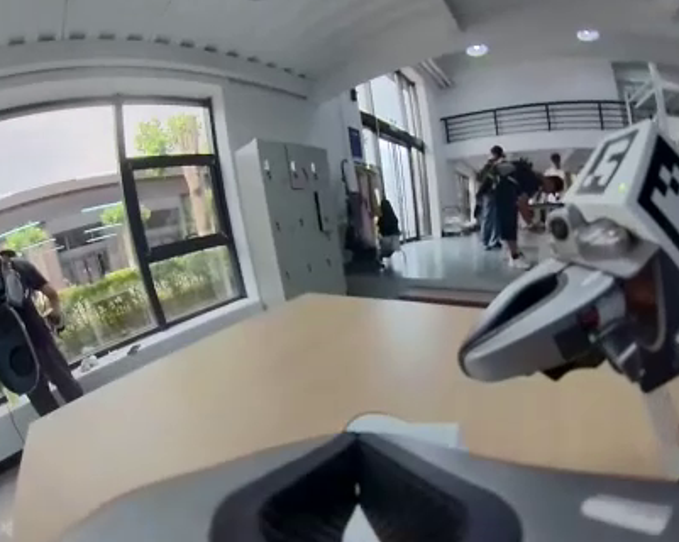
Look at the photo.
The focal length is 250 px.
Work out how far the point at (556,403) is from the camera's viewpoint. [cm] 27.1
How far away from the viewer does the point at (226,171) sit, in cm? 240.5
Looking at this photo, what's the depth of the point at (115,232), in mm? 1788
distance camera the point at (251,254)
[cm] 245.3
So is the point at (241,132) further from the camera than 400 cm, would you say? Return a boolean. False
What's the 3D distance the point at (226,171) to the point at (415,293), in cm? 231.5
